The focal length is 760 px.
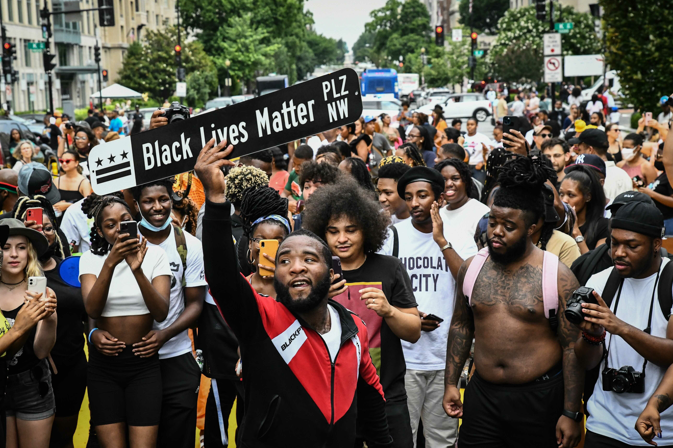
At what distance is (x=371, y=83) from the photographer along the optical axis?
56637 mm

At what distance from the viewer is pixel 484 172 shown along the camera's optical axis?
38.2 feet

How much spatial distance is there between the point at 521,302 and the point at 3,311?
9.97 feet

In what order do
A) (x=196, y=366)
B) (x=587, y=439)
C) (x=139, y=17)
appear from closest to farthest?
(x=587, y=439)
(x=196, y=366)
(x=139, y=17)

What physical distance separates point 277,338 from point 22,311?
1786 mm

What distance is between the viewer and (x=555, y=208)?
5.71 m

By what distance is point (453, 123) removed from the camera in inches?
736

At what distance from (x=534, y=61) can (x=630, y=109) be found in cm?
652

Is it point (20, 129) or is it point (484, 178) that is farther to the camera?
point (20, 129)

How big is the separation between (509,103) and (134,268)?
120ft

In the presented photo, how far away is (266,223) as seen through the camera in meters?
4.78

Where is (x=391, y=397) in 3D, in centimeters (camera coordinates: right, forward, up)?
(33, 454, -103)

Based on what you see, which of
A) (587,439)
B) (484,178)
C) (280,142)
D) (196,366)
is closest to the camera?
(280,142)

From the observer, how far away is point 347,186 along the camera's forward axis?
4831mm

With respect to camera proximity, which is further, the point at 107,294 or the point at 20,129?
the point at 20,129

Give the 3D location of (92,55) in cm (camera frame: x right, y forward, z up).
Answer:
(-2304, 7244, 1594)

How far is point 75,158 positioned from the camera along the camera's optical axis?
340 inches

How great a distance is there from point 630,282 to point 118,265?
296 cm

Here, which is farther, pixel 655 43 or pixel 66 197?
pixel 655 43

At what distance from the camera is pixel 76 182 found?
28.6 ft

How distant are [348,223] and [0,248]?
2065 millimetres

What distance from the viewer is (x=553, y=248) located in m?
5.31

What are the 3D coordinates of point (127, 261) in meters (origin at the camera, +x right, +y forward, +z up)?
(-1.22, 4.47, -0.22)
